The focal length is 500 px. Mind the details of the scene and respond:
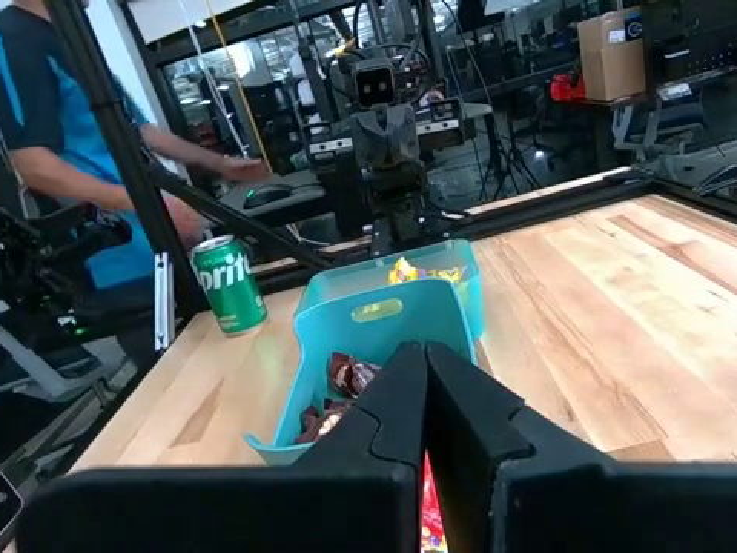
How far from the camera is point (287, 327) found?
635mm

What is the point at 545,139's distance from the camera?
3517mm

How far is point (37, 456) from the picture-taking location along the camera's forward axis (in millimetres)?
2182

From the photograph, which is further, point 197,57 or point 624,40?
point 197,57

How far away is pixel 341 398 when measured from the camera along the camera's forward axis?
1.330 feet

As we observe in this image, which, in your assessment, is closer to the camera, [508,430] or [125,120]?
[508,430]

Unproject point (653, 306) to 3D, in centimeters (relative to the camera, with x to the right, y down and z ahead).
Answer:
(26.0, 2.7, 44.6)

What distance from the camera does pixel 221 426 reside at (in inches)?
18.46

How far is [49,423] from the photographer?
249.0cm

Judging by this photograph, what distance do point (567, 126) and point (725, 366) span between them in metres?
3.48

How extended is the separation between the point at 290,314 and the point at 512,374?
34.7 cm

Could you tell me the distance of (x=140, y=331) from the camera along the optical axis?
0.84m

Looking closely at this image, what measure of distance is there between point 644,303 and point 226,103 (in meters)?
3.53

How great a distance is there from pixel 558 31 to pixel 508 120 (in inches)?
25.01

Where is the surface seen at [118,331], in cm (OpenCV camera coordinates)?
(-41.5, 9.1, 83.5)

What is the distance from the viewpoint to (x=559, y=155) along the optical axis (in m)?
3.54

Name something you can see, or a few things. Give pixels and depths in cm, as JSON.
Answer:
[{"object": "brown bars", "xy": [340, 377], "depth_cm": 39.4}]

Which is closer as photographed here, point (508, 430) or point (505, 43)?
point (508, 430)
